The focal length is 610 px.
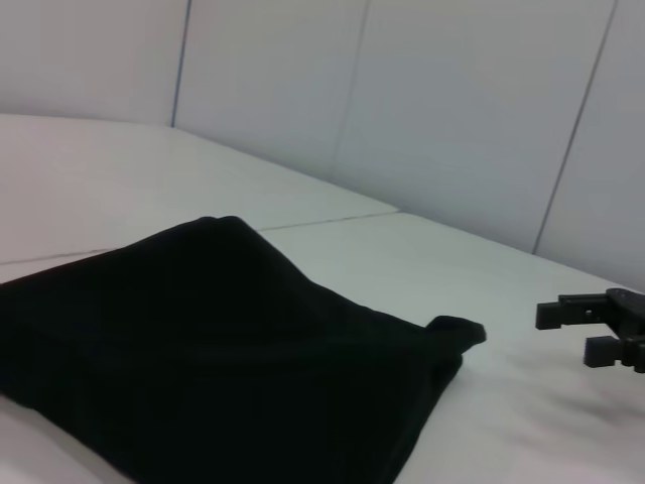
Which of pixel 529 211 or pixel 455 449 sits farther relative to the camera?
pixel 529 211

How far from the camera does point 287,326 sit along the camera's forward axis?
0.440m

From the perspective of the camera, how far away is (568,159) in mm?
854

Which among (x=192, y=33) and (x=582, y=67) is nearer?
(x=582, y=67)

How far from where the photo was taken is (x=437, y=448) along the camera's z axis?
34.9 cm

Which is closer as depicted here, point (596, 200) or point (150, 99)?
point (596, 200)

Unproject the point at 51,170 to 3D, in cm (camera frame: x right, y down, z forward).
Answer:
(-31.0, -8.8, 72.7)

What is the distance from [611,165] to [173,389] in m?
0.704

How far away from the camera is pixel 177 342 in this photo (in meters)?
0.385

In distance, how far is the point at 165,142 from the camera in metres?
1.050

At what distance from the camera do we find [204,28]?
3.791 ft

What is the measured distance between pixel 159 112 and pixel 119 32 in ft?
0.532

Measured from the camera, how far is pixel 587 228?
0.854m

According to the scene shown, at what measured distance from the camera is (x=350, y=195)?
3.198 feet

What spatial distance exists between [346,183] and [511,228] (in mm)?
286

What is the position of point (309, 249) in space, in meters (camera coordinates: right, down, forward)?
(-0.007, 0.005, 0.663)

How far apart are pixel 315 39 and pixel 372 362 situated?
75.1 cm

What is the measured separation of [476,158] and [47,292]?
68.3 centimetres

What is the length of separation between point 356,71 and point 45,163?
504mm

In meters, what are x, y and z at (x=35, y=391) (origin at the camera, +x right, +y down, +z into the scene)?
(-0.143, 0.075, 0.316)

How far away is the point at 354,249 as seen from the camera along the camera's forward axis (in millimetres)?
701

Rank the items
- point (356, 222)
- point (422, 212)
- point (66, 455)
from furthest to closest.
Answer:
point (422, 212), point (356, 222), point (66, 455)

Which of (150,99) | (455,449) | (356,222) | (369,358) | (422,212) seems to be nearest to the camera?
(455,449)
